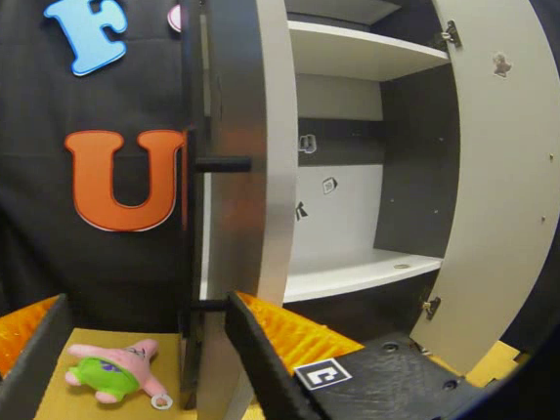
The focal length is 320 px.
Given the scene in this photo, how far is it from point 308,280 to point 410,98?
1.652ft

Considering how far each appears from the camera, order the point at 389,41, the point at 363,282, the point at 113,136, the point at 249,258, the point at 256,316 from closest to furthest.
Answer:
the point at 256,316 → the point at 249,258 → the point at 389,41 → the point at 363,282 → the point at 113,136

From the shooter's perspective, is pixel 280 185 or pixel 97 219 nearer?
pixel 280 185

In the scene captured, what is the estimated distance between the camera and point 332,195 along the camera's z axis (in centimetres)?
78.4

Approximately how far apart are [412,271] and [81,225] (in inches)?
32.16

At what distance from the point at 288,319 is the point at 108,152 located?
76.6 cm

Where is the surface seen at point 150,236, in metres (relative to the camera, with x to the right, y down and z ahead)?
(-0.351, 0.091, 0.806)

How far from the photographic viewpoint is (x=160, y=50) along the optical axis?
71.7 centimetres

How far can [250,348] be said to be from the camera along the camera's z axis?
0.119 meters

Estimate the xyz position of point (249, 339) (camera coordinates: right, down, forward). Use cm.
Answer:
(-0.8, 6.1, 12.1)

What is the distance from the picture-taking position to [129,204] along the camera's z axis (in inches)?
29.97

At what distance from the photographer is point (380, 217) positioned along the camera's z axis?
0.837 metres

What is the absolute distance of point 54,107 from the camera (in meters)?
0.625

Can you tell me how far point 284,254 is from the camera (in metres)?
0.153

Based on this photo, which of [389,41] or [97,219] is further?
[97,219]

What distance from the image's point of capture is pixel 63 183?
0.675m

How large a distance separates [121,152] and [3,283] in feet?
1.965

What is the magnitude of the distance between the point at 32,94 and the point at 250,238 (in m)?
0.836

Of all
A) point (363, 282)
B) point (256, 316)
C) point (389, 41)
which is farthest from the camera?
point (363, 282)

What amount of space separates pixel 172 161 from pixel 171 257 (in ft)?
1.018

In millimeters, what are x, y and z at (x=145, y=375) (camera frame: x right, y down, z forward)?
(-257, 450, 589)

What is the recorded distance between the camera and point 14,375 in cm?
5.8
